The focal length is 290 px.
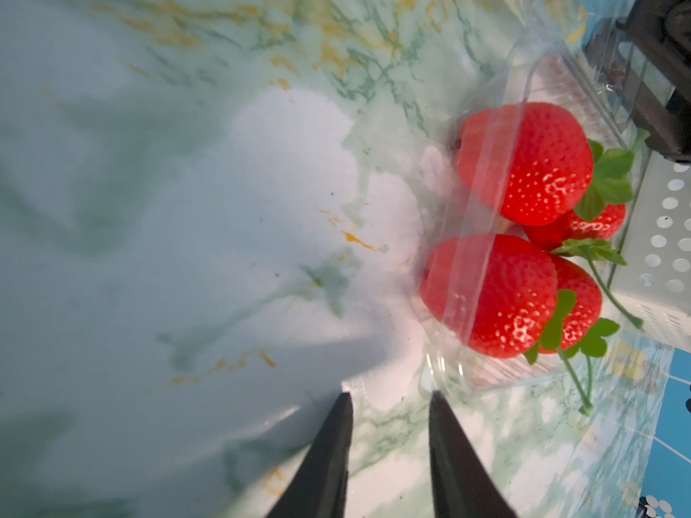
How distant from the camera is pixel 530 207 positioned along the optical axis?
0.312 ft

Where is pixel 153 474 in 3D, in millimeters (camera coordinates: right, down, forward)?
(-44, 47, 77)

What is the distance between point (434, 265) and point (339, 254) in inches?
1.47

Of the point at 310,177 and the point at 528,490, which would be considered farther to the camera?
the point at 528,490

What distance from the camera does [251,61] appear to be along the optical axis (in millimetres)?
68

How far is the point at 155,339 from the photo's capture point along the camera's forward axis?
7.1cm

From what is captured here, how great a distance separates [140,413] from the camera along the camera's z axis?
0.240 ft

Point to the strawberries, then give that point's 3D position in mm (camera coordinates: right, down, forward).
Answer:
(526, 167), at (61, -29, 89)

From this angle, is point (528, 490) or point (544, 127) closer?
point (544, 127)

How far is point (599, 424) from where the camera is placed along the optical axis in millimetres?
262

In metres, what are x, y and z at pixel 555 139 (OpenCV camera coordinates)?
(0.070, -0.037, 0.086)

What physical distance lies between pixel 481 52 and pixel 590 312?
0.107 meters

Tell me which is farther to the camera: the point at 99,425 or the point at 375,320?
the point at 375,320

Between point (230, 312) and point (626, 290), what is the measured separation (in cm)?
26.5

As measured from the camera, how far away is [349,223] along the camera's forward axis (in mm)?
88

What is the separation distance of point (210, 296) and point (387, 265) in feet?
0.172

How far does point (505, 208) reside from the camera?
0.323 feet

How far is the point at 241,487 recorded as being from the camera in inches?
3.49
